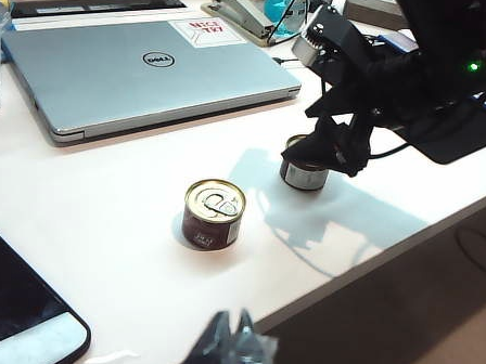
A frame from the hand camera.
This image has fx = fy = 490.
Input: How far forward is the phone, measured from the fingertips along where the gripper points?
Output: It's 15.9 cm.
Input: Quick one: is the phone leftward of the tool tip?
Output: yes
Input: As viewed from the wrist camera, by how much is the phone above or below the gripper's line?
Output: Jog 19.8 cm down.
